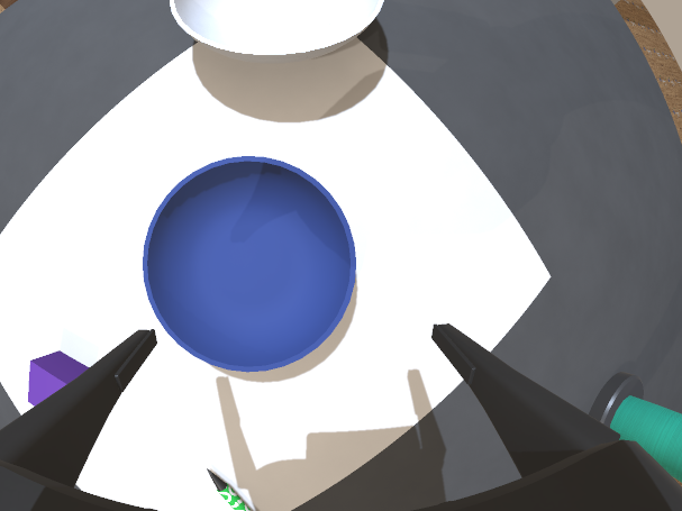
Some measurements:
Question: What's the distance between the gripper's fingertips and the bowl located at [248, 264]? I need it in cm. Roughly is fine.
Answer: 8 cm

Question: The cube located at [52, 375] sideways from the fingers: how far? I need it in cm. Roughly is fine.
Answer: Left: 15 cm

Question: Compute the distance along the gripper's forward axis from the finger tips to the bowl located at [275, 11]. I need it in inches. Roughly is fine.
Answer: 5 in

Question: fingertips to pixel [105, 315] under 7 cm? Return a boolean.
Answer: False

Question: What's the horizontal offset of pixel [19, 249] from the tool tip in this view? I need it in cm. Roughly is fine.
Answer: Left: 21 cm

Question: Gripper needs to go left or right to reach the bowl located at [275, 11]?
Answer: Left

